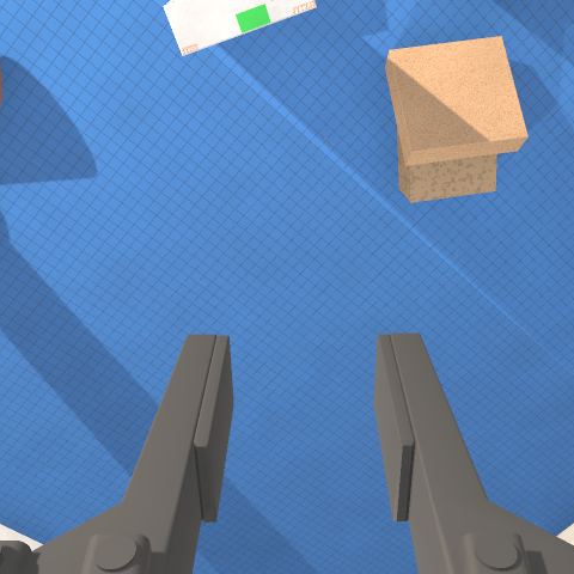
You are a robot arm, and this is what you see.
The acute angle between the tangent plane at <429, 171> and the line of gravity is 90°.
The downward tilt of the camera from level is 63°.
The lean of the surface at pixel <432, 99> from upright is 49°.
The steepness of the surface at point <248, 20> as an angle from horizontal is 0°.
